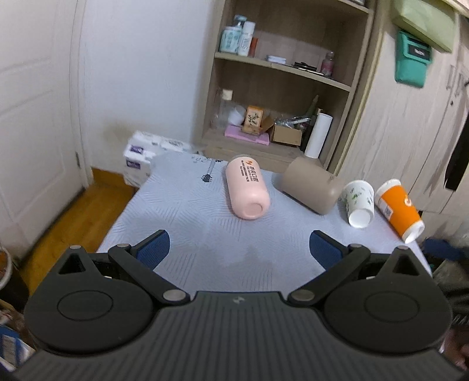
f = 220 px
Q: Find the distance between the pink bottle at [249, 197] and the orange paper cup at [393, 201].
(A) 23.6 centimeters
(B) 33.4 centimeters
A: (B) 33.4 centimeters
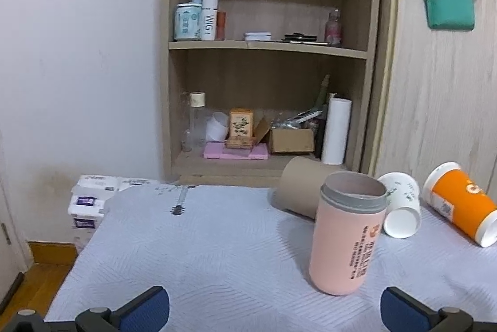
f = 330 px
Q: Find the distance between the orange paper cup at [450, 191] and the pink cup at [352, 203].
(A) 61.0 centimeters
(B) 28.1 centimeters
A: (B) 28.1 centimeters
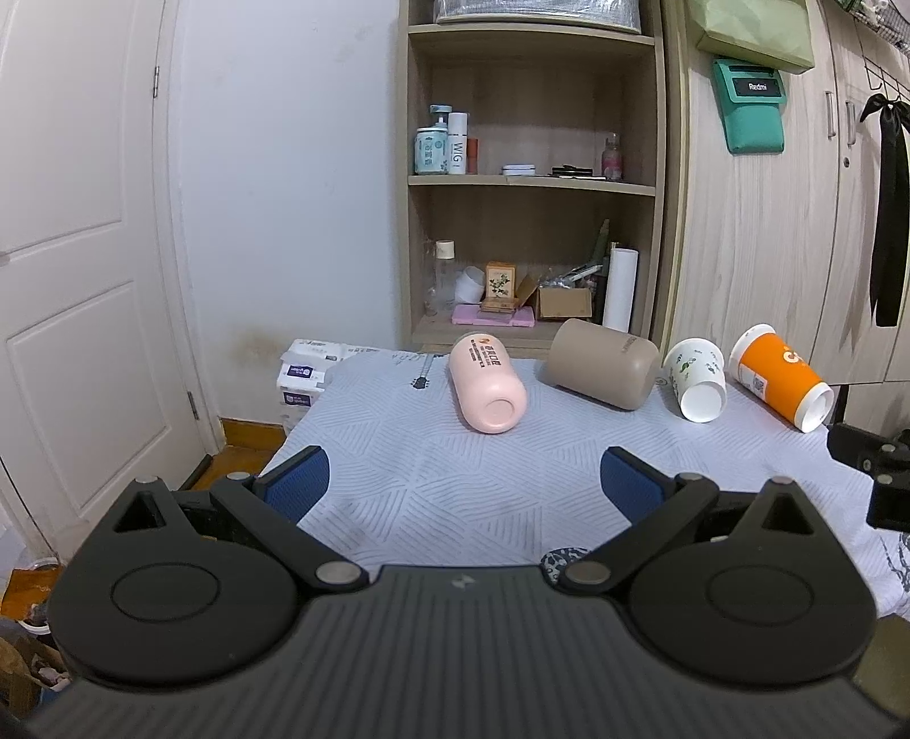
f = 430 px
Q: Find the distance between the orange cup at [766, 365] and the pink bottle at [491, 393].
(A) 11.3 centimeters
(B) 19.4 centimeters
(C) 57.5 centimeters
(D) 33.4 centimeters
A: (D) 33.4 centimeters
